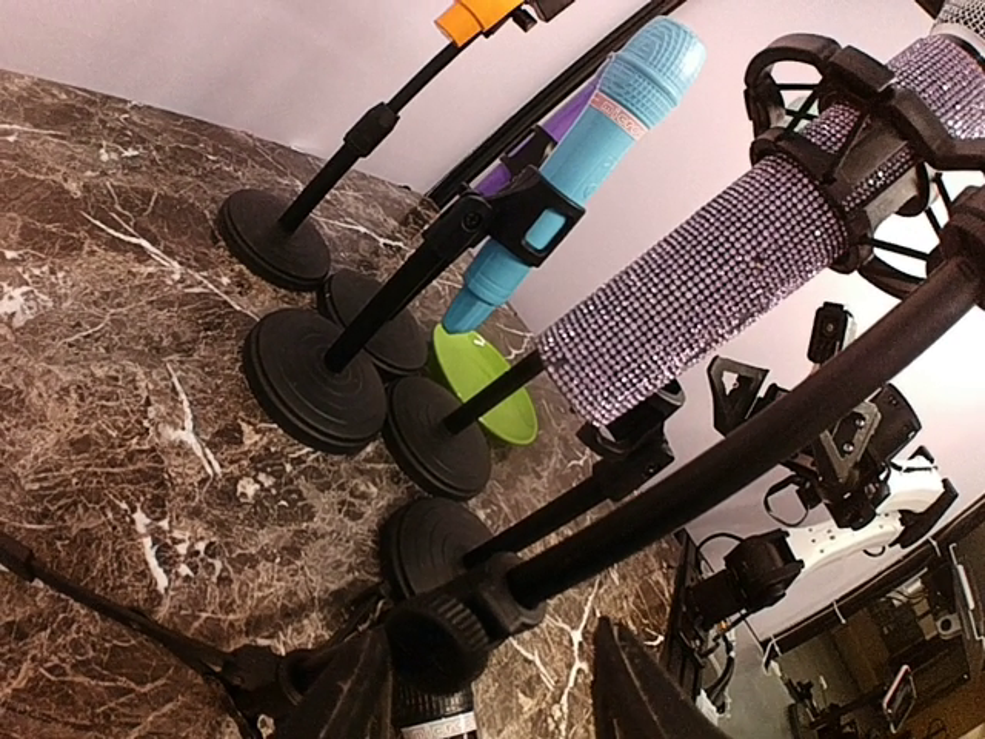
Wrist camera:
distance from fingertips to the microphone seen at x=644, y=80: 26.8 cm
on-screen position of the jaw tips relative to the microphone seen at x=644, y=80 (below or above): below
